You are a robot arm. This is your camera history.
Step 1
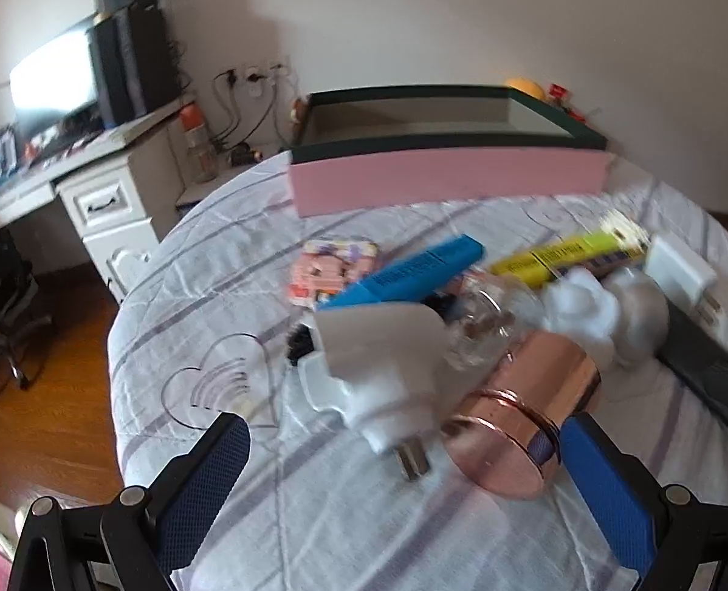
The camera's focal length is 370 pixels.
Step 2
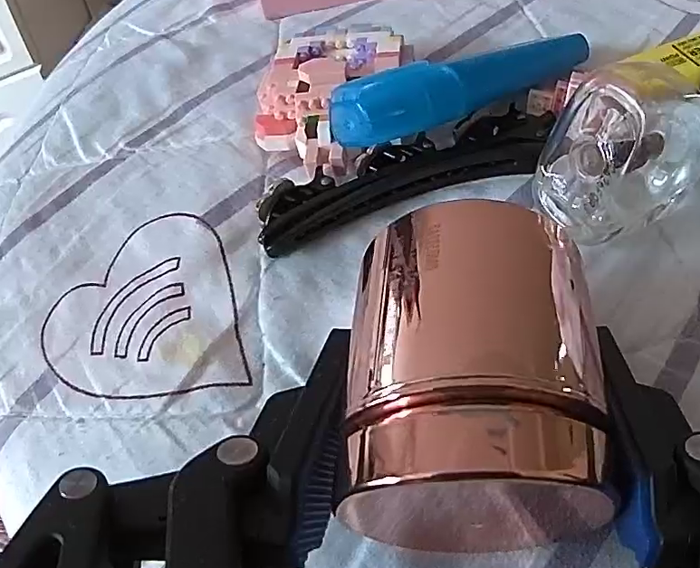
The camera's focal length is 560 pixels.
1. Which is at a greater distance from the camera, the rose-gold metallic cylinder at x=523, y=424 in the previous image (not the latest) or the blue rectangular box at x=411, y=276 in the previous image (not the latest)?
The farther one is the blue rectangular box.
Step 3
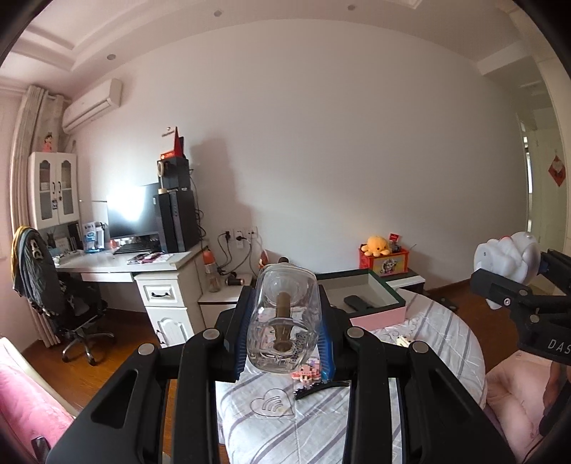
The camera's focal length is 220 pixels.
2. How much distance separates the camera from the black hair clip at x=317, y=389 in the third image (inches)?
It's about 11.3 inches away.
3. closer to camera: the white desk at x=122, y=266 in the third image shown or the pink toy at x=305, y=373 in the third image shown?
The pink toy is nearer the lens.
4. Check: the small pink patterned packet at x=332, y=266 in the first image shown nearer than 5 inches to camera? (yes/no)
no
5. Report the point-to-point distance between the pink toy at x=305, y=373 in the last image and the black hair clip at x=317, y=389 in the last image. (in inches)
About 1.4 inches, straight-line.
